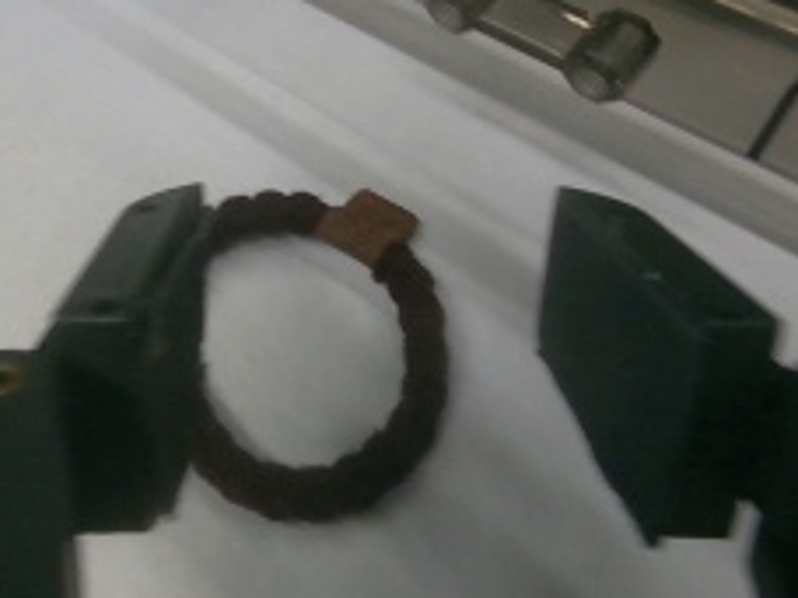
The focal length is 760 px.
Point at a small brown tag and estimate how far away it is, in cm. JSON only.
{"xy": [365, 225], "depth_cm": 15.1}
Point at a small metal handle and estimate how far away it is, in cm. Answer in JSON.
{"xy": [603, 47], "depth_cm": 10.9}
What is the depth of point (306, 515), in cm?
12.5
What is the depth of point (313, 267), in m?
0.153
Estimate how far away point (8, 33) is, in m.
0.202
